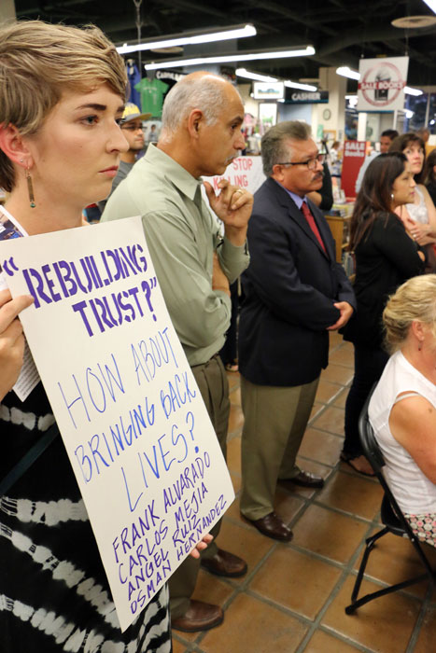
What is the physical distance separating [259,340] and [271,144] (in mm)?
935

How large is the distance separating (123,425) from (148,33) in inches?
523

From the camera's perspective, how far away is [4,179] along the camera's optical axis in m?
0.81

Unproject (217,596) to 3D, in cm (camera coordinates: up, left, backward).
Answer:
(-113, 0, -205)

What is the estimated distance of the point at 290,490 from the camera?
8.89ft

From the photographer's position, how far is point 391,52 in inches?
591

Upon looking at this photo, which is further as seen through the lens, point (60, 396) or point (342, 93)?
point (342, 93)

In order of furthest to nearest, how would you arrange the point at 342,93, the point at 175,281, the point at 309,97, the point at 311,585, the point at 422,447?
the point at 342,93 → the point at 309,97 → the point at 311,585 → the point at 422,447 → the point at 175,281

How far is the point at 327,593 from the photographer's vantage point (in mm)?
2057

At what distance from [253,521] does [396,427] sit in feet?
3.45

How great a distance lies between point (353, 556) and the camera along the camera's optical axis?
2.26m

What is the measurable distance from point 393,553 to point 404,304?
123 cm

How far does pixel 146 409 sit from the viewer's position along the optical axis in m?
0.90

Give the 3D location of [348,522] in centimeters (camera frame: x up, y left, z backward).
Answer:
(-99, -66, -247)

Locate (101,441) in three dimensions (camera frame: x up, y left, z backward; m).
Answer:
(-0.19, 0.19, -0.81)

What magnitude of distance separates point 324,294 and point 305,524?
3.78 ft

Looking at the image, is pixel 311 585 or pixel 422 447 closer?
pixel 422 447

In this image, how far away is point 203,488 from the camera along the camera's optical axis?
1.04m

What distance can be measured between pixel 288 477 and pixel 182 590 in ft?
3.49

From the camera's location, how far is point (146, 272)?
958mm

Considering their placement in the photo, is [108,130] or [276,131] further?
[276,131]

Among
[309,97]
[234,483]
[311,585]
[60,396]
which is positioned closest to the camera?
[60,396]

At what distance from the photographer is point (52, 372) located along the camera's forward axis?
742mm
